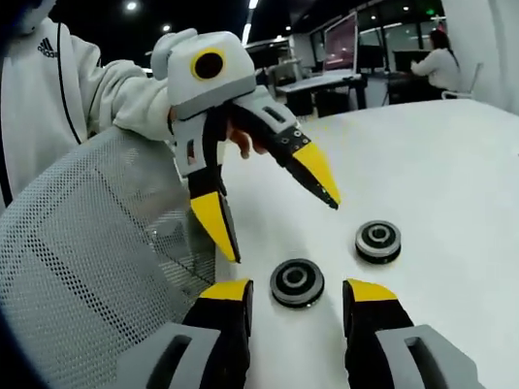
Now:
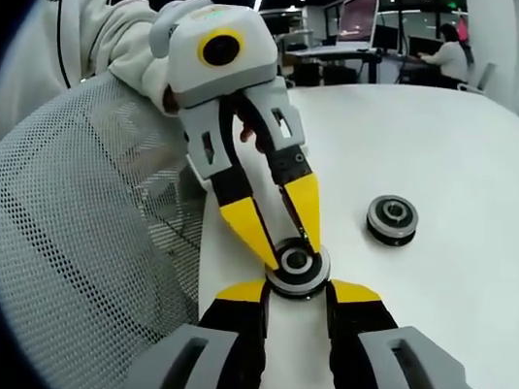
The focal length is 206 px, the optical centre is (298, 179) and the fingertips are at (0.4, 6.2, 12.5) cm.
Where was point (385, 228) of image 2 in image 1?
[371, 250]
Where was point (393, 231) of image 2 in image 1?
[379, 251]
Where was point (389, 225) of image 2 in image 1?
[375, 247]
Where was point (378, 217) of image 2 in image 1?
[365, 242]
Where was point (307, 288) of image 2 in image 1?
[306, 297]
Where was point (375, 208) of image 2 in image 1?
[362, 234]
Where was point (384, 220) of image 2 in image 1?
[370, 244]
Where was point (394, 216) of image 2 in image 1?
[378, 239]
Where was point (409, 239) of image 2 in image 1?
[396, 255]
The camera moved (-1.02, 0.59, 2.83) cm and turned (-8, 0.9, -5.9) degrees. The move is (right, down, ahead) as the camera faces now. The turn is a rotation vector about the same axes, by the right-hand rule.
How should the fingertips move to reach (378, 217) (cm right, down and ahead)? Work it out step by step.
Match in image 1: (365, 242)
Lens distortion: small
With the camera's turn undone = (365, 242) rotated by (8, -0.9, 5.9) degrees = (354, 218)
Parallax in x = 354 - 378 = -24 px
Pixels from centre = 354 - 298 = 56 px
Depth = (focal length * move right - pixels from centre * move ahead) / parallax = (206 * (-1.02) - 56 * 2.83) / (-24) = (-210.12 - 158.48) / (-24) = -368.6 / (-24) = 15.4 cm
Right of the camera: about 6.4 cm
Down from the camera: about 3.0 cm
From the fingertips = (right, down, depth) - fingertips = (6.4, 3.0, 15.4) - (0.4, 6.2, 12.5) = (6.0, -3.2, 2.9) cm
Would the fingertips close on that exact spot? no
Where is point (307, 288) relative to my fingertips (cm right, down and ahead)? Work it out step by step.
Match in image 1: (306, 297)
Lens distortion: too large to triangulate
Depth: about 10.8 cm
Right of the camera: about 0.5 cm
Down from the camera: about 6.4 cm
From the fingertips = (right, down, depth) - fingertips = (0.5, 6.4, 10.8) - (0.4, 6.2, 12.5) = (0.1, 0.2, -1.7) cm
Would the fingertips close on that exact spot? yes
